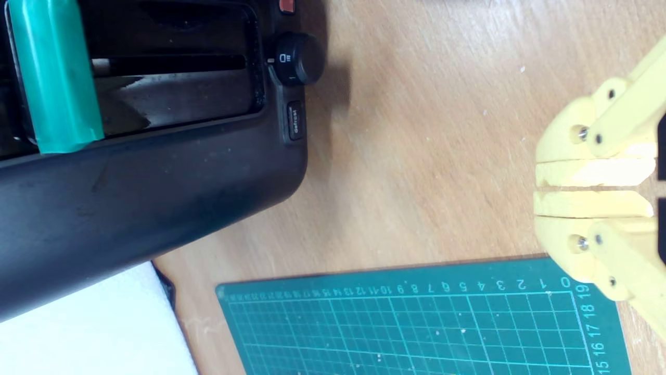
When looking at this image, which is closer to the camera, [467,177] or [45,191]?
[45,191]

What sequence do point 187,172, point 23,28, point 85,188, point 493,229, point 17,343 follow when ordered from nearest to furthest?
point 23,28
point 85,188
point 187,172
point 493,229
point 17,343

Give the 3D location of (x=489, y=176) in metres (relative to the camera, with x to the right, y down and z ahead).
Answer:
(0.123, -0.015, 0.280)

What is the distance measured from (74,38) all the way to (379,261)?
0.945 ft

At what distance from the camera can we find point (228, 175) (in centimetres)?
26.1

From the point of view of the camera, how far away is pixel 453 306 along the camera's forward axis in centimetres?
32.3

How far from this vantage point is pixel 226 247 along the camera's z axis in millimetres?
501

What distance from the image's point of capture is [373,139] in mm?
329

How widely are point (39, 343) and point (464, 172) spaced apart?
544 millimetres

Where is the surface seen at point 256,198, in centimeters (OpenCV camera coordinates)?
(-5.0, 0.1, 29.2)

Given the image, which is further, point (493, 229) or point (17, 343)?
point (17, 343)

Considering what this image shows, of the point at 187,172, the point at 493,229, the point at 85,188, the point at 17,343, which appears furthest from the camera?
the point at 17,343

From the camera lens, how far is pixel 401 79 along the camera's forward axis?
301 millimetres

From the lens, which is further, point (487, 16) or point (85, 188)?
point (487, 16)

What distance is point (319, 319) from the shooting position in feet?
1.40

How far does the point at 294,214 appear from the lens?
409 mm

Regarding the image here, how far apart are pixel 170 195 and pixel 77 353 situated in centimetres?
42.8

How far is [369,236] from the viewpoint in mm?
359

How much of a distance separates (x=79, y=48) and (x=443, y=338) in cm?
33.0

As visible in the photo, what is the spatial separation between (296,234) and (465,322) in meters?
0.19

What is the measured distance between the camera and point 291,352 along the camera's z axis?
0.47m

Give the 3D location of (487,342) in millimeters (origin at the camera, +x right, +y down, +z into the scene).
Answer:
(135, 118, 314)

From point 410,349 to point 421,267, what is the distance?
0.09m
